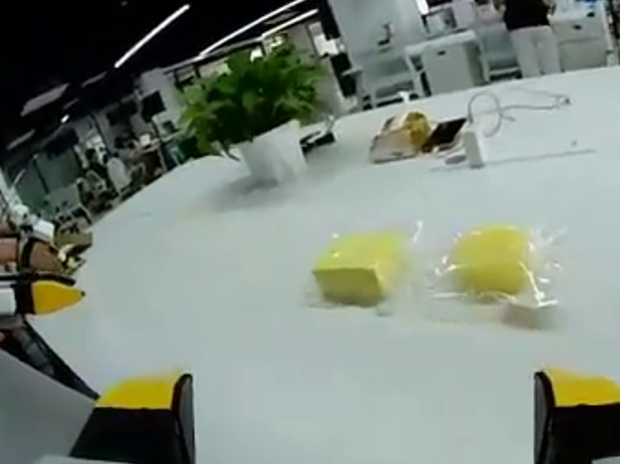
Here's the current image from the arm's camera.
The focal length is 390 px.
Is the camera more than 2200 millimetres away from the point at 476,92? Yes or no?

No.

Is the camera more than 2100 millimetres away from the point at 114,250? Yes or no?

No.

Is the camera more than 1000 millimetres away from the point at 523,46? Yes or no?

Yes.

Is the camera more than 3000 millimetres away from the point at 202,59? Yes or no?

Yes.

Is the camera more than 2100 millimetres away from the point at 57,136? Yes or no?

Yes.

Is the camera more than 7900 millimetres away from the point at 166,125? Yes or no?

No.

